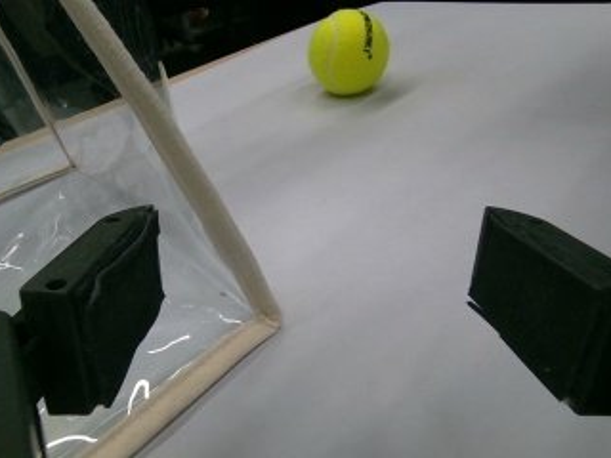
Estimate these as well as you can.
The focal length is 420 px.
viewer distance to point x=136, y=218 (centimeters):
9.3
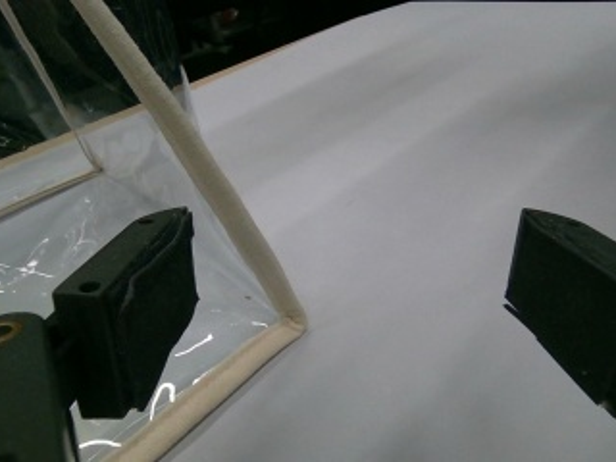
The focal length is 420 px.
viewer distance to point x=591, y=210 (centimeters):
20.3
